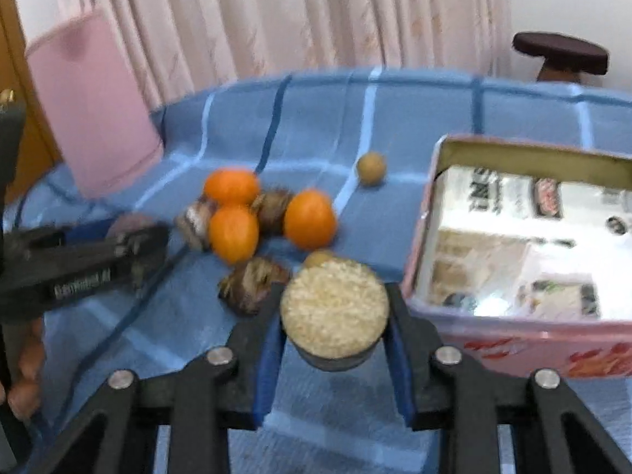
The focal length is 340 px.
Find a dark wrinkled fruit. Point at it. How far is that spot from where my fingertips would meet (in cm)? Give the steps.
Where the fingertips would meet: pixel (333, 301), depth ≈ 12.9 cm
Dark wrinkled fruit: pixel (245, 287), depth ≈ 17.6 cm
Forward = object depth − fingertip depth = 17.6 − 12.9 = 4.7 cm
Right of the fingertips ≈ -4.8 cm
Down from the fingertips ≈ 0.6 cm
Total distance = √(forward² + right² + down²) = √(4.7² + (-4.8)² + 0.6²) = 6.7 cm
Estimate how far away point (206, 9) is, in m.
0.861
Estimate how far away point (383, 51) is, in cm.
135.8
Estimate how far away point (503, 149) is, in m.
0.219
